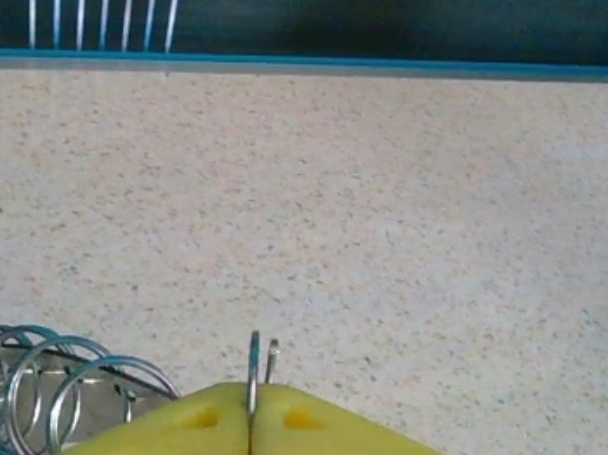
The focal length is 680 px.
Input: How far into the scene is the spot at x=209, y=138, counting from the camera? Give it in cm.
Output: 48.7 cm
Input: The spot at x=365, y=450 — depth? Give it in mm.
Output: 74 mm
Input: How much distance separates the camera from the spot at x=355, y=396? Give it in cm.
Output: 37.9 cm
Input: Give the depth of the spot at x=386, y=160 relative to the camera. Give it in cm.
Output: 52.5 cm
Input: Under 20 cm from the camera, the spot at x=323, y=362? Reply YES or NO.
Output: NO
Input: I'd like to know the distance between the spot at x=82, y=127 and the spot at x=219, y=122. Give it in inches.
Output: 4.0 in
